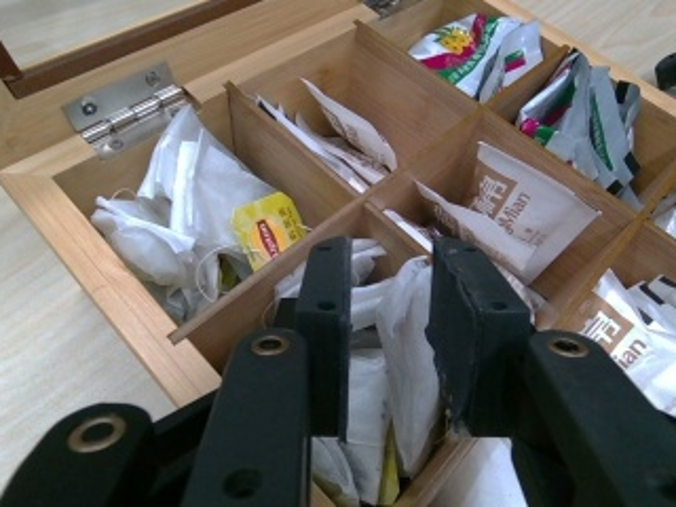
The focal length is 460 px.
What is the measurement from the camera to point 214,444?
5.4 cm

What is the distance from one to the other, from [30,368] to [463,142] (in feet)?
0.637

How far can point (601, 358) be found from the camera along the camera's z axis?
0.219 feet

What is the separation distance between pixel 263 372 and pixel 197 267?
8.2 centimetres

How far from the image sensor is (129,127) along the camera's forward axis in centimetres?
16.0

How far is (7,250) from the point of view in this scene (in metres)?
0.213

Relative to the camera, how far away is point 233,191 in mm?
159

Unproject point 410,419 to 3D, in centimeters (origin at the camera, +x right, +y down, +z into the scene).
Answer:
(1.9, 4.4, 12.1)

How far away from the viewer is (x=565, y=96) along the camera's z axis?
0.197 m

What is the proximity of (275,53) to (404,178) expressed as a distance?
0.252ft

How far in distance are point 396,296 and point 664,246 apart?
109 millimetres

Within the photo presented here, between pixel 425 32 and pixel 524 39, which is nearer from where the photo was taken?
pixel 524 39

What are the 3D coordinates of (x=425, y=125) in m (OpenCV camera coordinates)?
(0.039, -0.057, 0.202)

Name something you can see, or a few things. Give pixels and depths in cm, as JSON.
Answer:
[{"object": "upright white tea bag", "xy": [406, 358], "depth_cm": 11.7}]

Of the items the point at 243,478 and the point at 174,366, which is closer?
the point at 243,478

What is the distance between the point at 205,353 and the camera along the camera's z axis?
0.428ft

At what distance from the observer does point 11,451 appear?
171mm

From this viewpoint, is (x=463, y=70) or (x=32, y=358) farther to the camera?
(x=463, y=70)
